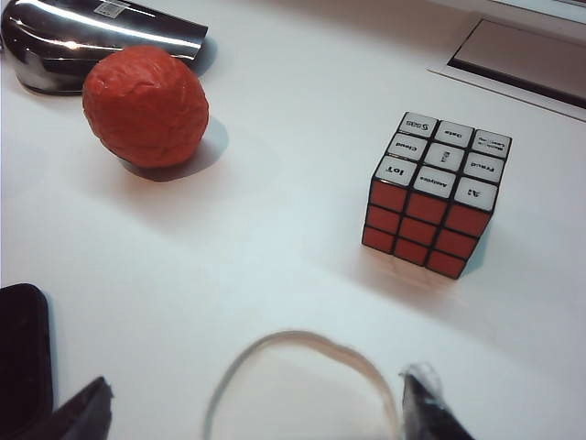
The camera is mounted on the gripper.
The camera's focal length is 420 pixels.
1. Looking down from my wrist, is the cube @ (436,179) off to my left? Write 1 for yes and 0 for no.
0
2. Is the phone @ (25,346) sitting left or right of the fingertips?
left
3. Is the phone @ (25,346) beyond where the jaws end up after a 10 cm advance along their pointing direction? Write 1 for yes and 0 for no.
0
4. Guess how far the cube @ (436,179) is from the lens.
about 20.2 cm
